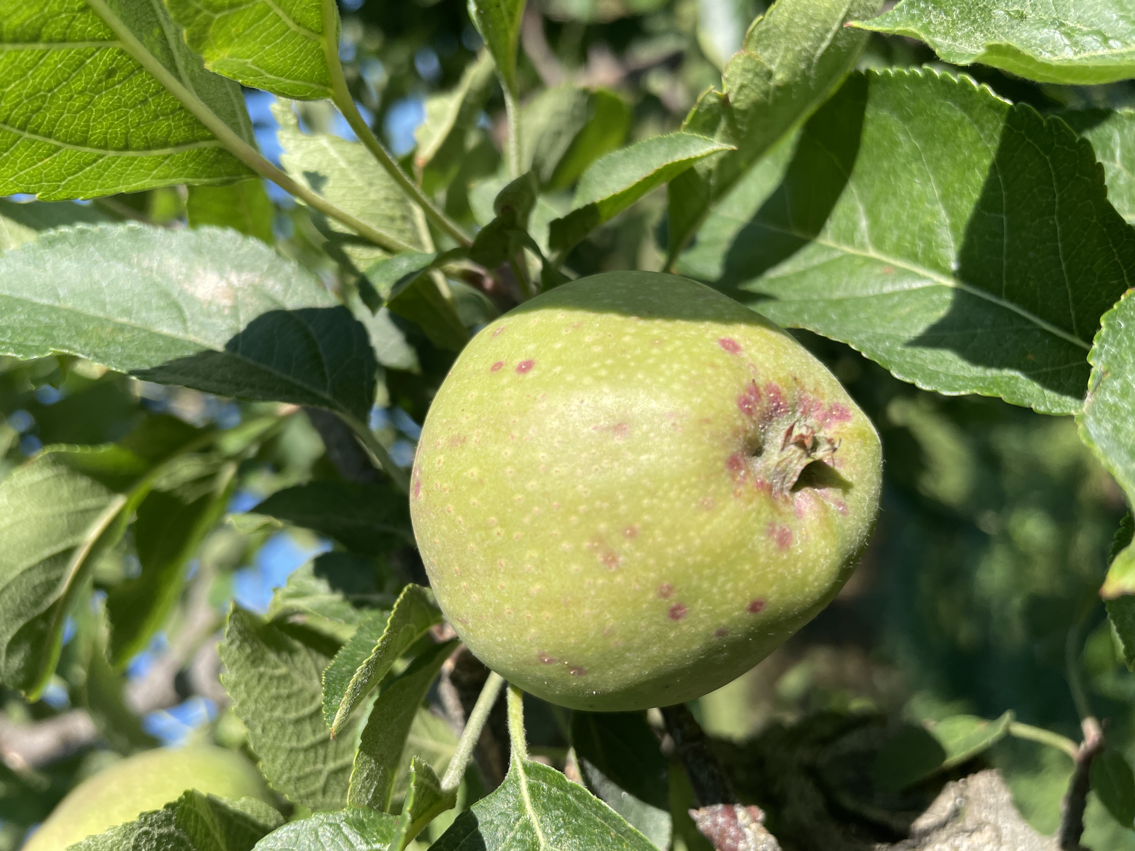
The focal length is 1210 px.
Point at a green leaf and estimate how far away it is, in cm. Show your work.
Pixel: (163, 559)
Opposite edges: (111, 662), (214, 464)
Size in the image = √((214 − 111)² + (662 − 464)²) = 223 px
True size ≈ 4.5 cm
Depth = focal length × true size ÷ size in the image = 1210 × 4.5 ÷ 223 = 24.4 cm
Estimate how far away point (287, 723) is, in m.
0.190
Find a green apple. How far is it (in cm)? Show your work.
Pixel: (638, 490)
Opposite edges: (420, 545), (876, 436)
Size in the image = √((876 − 420)² + (545 − 436)²) = 469 px
True size ≈ 5.9 cm
Depth = focal length × true size ÷ size in the image = 1210 × 5.9 ÷ 469 = 15.2 cm
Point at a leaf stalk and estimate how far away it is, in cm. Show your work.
Pixel: (472, 732)
Opposite edges: (446, 791), (497, 673)
Size in the image = √((497 − 446)² + (791 − 673)²) = 129 px
True size ≈ 1.9 cm
Depth = focal length × true size ÷ size in the image = 1210 × 1.9 ÷ 129 = 17.8 cm
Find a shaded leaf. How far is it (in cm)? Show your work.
Pixel: (286, 709)
Opposite edges: (241, 609), (329, 809)
Size in the image = √((329 − 241)² + (809 − 609)²) = 219 px
True size ≈ 3.5 cm
Depth = focal length × true size ÷ size in the image = 1210 × 3.5 ÷ 219 = 19.3 cm
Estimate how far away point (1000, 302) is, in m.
0.174
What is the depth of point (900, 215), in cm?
18.3
